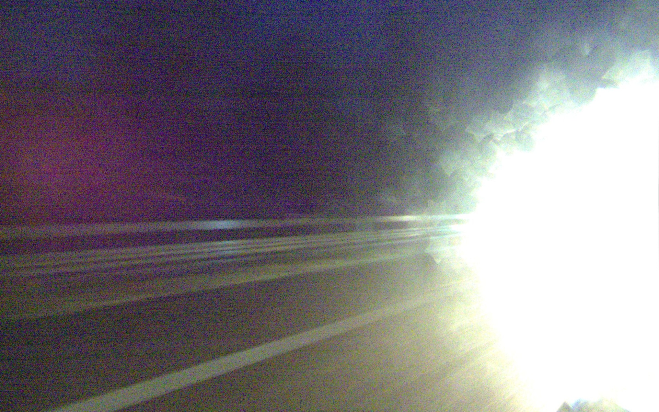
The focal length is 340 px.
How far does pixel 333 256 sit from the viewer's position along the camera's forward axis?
354 inches

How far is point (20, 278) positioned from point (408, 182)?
1745 centimetres

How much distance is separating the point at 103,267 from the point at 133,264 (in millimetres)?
431

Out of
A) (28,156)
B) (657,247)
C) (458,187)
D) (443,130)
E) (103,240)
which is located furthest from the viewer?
(458,187)

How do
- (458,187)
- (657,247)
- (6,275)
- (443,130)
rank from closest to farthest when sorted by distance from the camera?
1. (6,275)
2. (657,247)
3. (443,130)
4. (458,187)

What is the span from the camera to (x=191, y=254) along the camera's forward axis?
6459 mm

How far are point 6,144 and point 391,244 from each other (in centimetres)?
1047

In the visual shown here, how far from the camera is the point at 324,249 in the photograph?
9204 millimetres

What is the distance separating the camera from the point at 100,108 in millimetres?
9695

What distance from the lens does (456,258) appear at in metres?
9.59

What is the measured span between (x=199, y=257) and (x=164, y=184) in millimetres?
3870

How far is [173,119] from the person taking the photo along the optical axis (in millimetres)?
12070

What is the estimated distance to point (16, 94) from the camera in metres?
7.89

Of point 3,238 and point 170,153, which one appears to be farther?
point 170,153

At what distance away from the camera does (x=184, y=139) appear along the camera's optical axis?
40.4 ft

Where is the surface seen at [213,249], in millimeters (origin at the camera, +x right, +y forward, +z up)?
(-2236, 6810, -902)

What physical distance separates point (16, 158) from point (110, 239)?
2803 millimetres

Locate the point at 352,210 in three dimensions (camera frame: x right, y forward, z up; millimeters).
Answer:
(1248, 15649, -378)

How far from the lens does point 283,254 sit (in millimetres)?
8298

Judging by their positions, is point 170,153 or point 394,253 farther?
point 170,153

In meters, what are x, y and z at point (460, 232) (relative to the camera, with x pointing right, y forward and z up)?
(5.86, 14.78, -1.27)

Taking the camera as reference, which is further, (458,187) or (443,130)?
(458,187)

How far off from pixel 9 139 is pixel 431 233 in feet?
39.9
